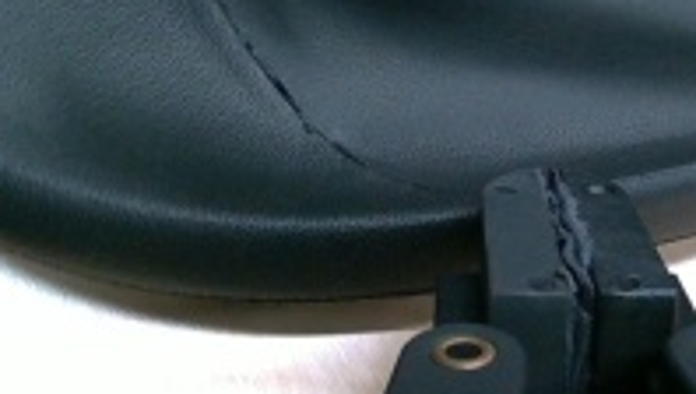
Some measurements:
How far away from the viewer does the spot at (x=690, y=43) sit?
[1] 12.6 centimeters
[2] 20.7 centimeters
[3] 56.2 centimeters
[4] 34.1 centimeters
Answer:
1
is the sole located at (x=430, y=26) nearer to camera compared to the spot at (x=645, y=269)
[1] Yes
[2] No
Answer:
2
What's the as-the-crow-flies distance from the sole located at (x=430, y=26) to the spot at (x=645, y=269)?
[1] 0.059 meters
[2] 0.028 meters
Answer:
1
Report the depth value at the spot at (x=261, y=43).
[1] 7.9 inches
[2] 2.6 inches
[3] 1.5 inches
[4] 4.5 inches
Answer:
4
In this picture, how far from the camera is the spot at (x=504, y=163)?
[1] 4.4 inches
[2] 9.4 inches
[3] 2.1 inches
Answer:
1
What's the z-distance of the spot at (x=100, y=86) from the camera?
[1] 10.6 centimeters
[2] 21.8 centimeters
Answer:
1
